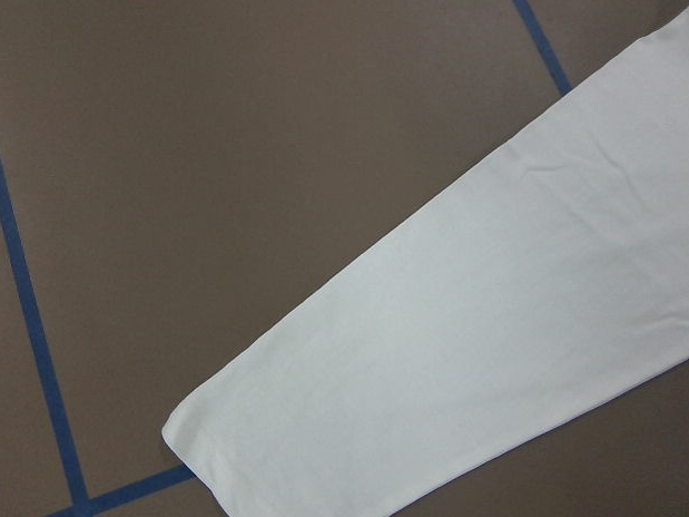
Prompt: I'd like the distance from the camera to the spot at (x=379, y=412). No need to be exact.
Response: Approximately 0.33 metres.

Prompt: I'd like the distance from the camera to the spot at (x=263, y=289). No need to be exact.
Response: Approximately 0.35 metres.

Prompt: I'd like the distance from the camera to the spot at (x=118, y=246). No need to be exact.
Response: Approximately 0.35 metres.

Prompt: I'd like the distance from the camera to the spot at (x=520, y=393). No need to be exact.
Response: Approximately 0.34 metres.

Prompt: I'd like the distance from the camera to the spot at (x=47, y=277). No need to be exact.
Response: Approximately 0.35 metres.

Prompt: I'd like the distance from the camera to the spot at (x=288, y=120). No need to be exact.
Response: Approximately 0.37 metres.

